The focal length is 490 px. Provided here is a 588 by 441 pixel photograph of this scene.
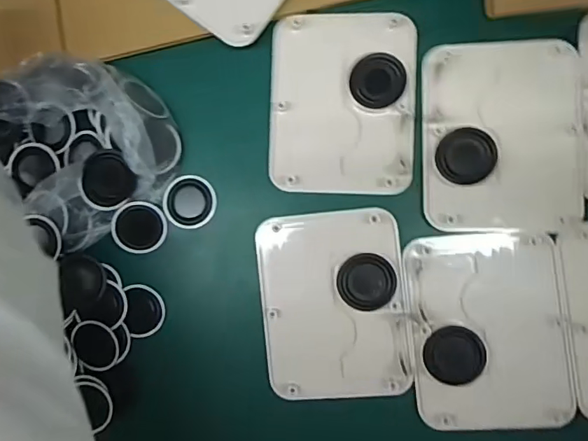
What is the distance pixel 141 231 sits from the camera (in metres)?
0.349

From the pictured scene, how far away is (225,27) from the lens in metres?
0.336

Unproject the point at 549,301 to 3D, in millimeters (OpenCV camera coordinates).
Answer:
(164, 52, 342)

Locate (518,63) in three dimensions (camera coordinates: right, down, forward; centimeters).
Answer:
(14.8, -10.5, 34.4)

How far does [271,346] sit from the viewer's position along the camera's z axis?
34.7 cm

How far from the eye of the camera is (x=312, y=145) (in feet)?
1.143

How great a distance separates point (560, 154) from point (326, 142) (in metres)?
0.151

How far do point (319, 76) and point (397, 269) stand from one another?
0.145m

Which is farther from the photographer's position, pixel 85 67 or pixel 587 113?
pixel 587 113

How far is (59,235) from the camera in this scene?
0.332 metres

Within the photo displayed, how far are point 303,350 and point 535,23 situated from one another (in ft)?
0.894

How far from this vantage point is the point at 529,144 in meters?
0.342

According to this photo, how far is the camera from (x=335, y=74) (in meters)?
0.345

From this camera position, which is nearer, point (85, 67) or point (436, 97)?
point (85, 67)

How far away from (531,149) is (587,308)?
0.354 ft

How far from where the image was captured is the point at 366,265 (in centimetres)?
34.2

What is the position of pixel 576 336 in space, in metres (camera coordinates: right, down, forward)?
(0.179, 0.075, 0.341)

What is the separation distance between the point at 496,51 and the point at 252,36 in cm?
16.5

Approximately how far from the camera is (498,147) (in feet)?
1.123

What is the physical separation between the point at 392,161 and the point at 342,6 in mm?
116
